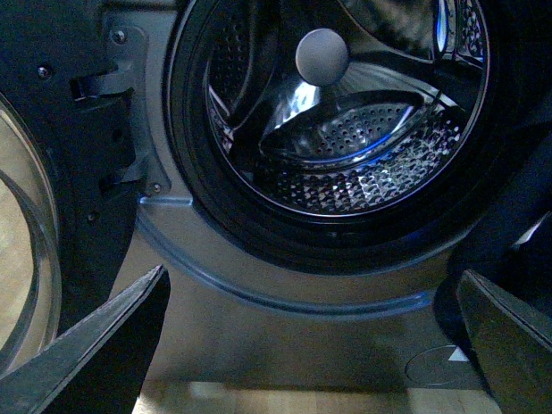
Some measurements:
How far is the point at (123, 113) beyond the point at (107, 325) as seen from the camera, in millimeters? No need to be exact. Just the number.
250
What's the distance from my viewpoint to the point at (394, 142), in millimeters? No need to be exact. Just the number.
658
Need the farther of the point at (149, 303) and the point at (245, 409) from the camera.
point at (245, 409)
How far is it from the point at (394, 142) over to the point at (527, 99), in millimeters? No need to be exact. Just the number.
298
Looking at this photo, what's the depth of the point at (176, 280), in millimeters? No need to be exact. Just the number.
475
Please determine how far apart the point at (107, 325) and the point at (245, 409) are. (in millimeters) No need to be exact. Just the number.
637
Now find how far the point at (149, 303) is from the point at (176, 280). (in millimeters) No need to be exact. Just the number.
411
